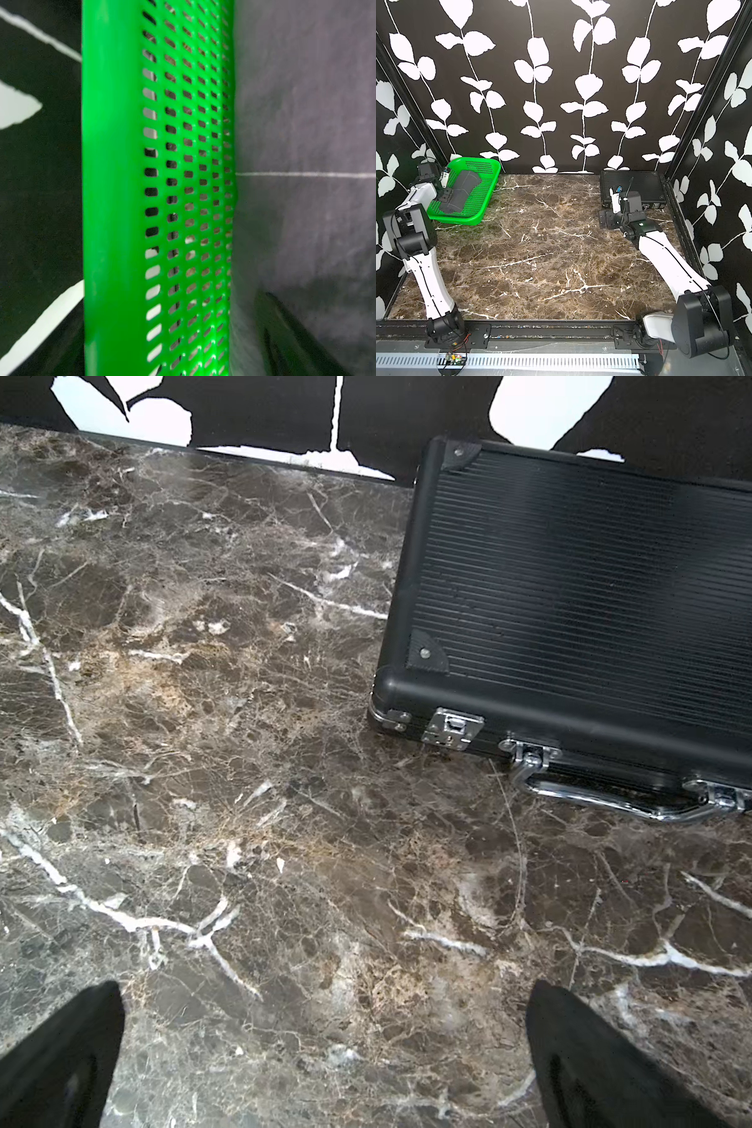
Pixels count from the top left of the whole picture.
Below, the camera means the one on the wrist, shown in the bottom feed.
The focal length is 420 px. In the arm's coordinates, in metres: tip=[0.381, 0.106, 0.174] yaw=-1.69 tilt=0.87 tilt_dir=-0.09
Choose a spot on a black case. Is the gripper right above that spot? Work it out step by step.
Black case: pixel (634, 604)
Going straight down, the gripper lands at: (329, 974)
Offset right in the picture: about 0.185 m
Offset up in the picture: about 0.193 m
Picture right, in the arm's axes = (cos(yaw), sin(yaw)) = (cos(-1.69), sin(-1.69)) = (-0.119, -0.993)
Picture up, in the arm's axes = (-sin(yaw), cos(yaw)) = (0.993, -0.119)
Move = offset right * picture right + offset up * picture up = 0.185 * (-0.119, -0.993) + 0.193 * (0.993, -0.119) = (0.170, -0.207) m
Target = tip + move = (0.381, 0.106) + (0.170, -0.207) = (0.551, -0.101) m
Distance to move = sqrt(0.170^2 + (-0.207)^2) = 0.268 m
Lined up (within 0.02 m)? 0.268 >= 0.02, so no
